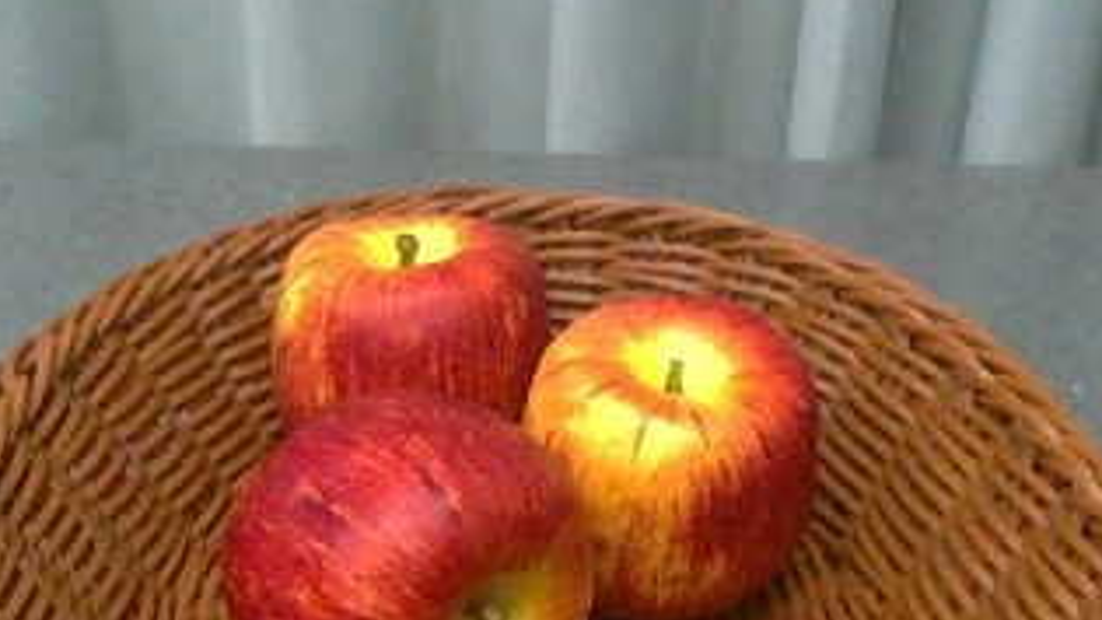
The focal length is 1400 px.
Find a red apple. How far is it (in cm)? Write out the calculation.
Location: (673, 401)
Edges: (627, 299), (747, 598)
Apparent span = √((747 − 627)² + (598 − 299)²) = 322 px
Real span ≈ 7.2 cm
Distance from the camera = focal length × real span / apparent span = 1400 × 7.2 / 322 = 31.3 cm
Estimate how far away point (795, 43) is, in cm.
61.7
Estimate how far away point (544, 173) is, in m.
0.612
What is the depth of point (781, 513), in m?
0.299
